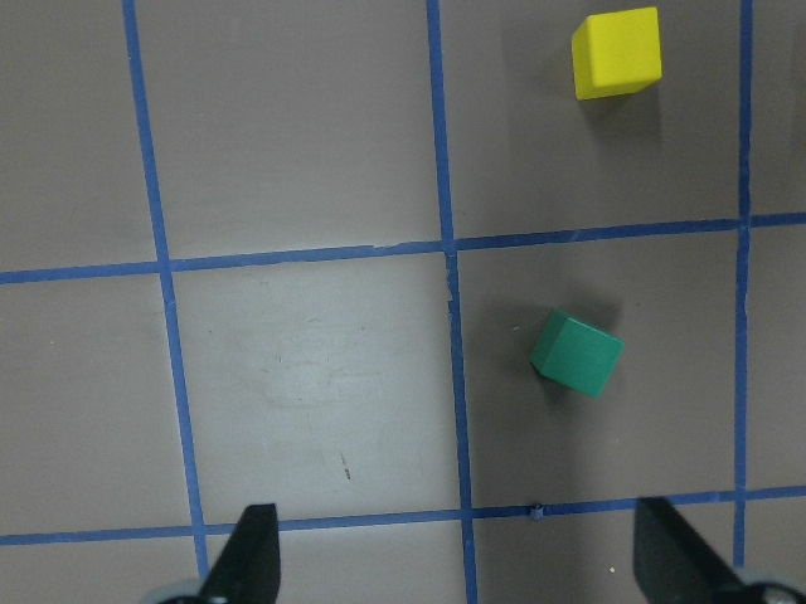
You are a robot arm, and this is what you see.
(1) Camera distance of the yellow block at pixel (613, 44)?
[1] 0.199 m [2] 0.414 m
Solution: [2] 0.414 m
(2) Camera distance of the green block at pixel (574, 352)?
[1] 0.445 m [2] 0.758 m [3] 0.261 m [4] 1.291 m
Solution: [1] 0.445 m
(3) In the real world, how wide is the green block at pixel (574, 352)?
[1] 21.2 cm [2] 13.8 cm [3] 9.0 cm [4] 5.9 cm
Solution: [4] 5.9 cm
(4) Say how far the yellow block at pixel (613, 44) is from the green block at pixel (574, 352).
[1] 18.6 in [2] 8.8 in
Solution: [2] 8.8 in
